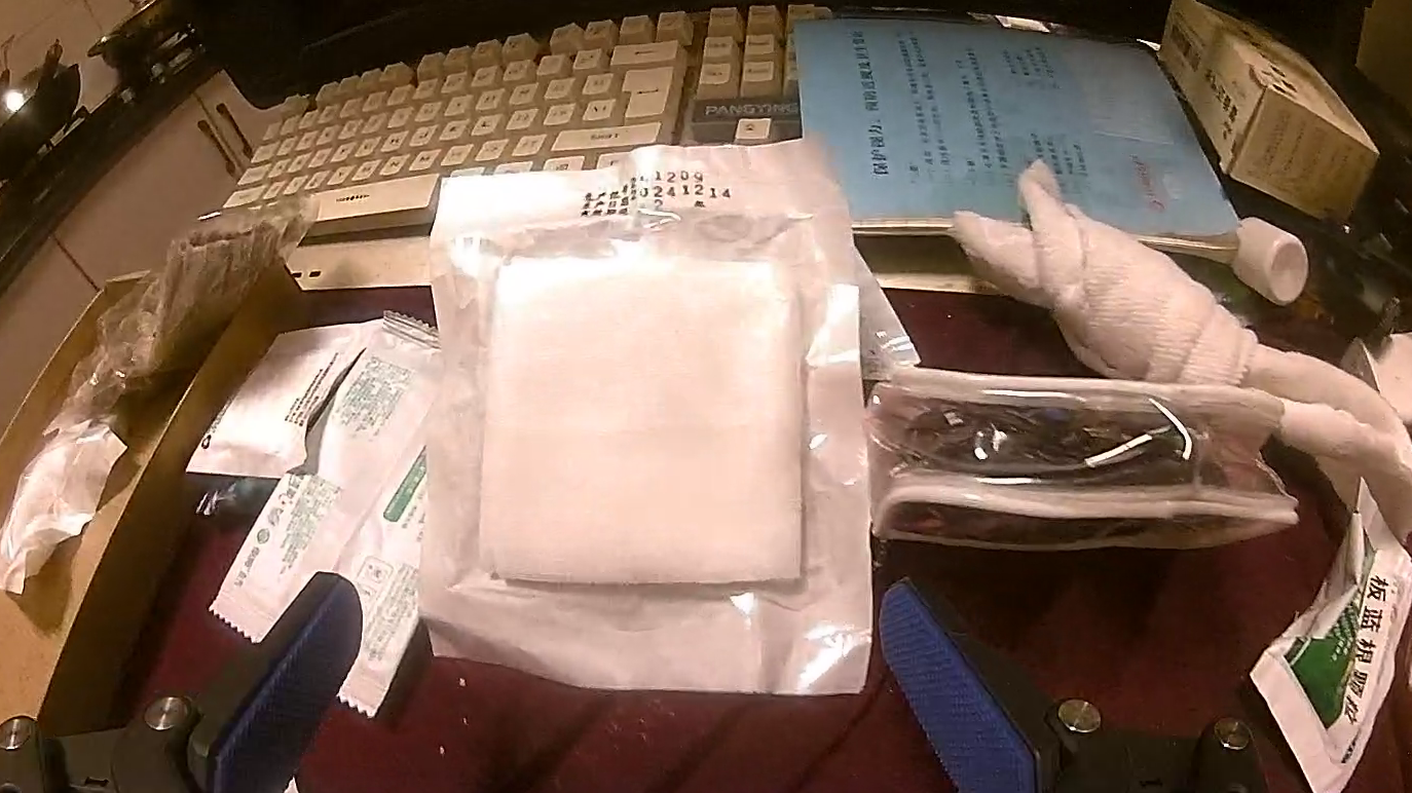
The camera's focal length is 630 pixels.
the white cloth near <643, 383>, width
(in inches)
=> 3.0 in
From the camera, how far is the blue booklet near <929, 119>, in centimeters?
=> 19.4 cm
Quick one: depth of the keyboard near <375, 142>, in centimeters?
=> 30.1 cm
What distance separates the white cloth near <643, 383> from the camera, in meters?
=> 0.147 m
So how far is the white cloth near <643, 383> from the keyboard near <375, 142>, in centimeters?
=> 24.5 cm
